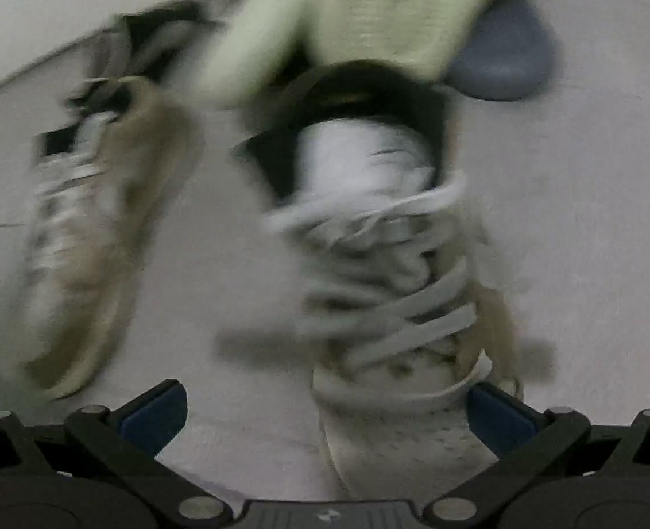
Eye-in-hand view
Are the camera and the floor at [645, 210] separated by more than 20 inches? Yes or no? No
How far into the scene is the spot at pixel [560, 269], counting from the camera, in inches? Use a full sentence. The spot at pixel [560, 269] sits 8.5 inches from the camera.
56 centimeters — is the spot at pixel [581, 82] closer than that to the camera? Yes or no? Yes
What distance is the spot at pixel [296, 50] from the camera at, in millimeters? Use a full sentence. Seen from the camera, the spot at pixel [296, 50] lies at a depth of 251 millimeters.
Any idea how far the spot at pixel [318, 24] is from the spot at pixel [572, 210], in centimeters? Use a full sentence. Measured in 3D, the distance from the spot at pixel [318, 24] to the spot at pixel [572, 210] is 19.1 centimeters.
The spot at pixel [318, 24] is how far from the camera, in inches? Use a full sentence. The z-distance from the camera to the spot at pixel [318, 24] is 9.4 inches.
